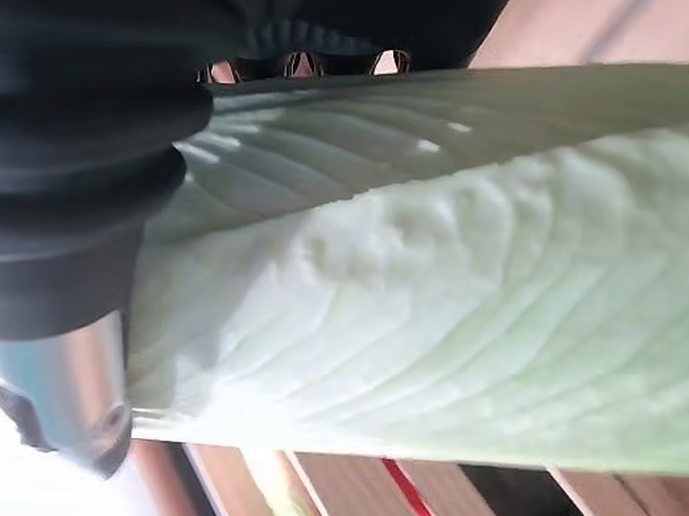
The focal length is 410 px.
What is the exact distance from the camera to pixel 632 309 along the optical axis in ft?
0.257

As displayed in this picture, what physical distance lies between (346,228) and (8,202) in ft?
0.163

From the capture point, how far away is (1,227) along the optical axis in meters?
0.047

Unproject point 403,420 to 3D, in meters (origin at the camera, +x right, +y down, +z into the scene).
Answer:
(0.013, 0.035, 0.089)

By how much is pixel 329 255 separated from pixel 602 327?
0.051 m

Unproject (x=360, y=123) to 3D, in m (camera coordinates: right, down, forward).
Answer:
(0.003, -0.026, 0.083)

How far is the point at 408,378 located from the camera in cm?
8.4

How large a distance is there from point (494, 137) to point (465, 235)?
0.018m

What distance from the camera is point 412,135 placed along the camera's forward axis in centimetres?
8.1

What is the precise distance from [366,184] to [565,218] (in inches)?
1.34

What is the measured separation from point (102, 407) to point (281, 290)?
0.133ft

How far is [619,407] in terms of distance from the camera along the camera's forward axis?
0.087 m

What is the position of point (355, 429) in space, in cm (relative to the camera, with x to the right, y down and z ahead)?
(0.2, 3.8, 9.1)

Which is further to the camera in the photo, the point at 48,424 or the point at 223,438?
the point at 223,438

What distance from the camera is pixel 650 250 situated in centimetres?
7.5

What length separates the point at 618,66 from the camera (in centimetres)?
9.0

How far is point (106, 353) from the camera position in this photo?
6.7cm

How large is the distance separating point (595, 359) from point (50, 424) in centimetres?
10.1

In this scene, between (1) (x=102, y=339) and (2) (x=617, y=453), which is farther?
(2) (x=617, y=453)

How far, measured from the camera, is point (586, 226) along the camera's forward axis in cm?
7.5

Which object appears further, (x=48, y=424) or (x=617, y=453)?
(x=617, y=453)
